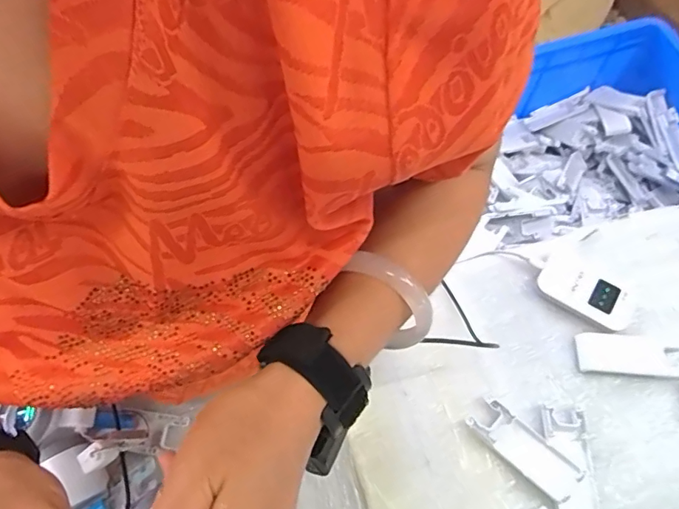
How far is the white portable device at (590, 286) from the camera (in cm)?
53.8
